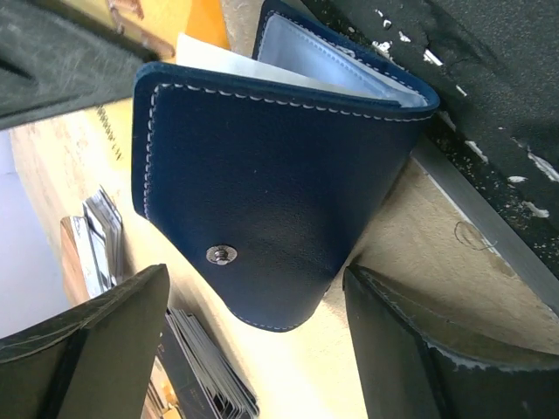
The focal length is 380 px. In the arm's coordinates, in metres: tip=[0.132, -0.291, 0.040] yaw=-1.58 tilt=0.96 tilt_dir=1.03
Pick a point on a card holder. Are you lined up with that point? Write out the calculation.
Card holder: pixel (272, 150)
Spot straight below the gripper: (307, 251)
Gap right in the image ~ 0.034 m (measured parallel to the ground, though from here the point appears left of the landing spot)
Gap up in the image ~ 0.059 m
Image right, in the arm's axes = (cos(yaw), sin(yaw)) = (cos(-1.58), sin(-1.58)) = (-0.009, -1.000)
Image up, in the arm's axes = (-sin(yaw), cos(yaw)) = (1.000, -0.009)
Move = gap right * image right + gap up * image up = 0.034 * (-0.009, -1.000) + 0.059 * (1.000, -0.009) = (0.059, -0.035) m
Target = tip + move = (0.132, -0.291) + (0.059, -0.035) = (0.191, -0.326) m
Length of the move = sqrt(0.059**2 + (-0.035)**2) = 0.069 m
Lined up (within 0.02 m)? 0.069 >= 0.02, so no
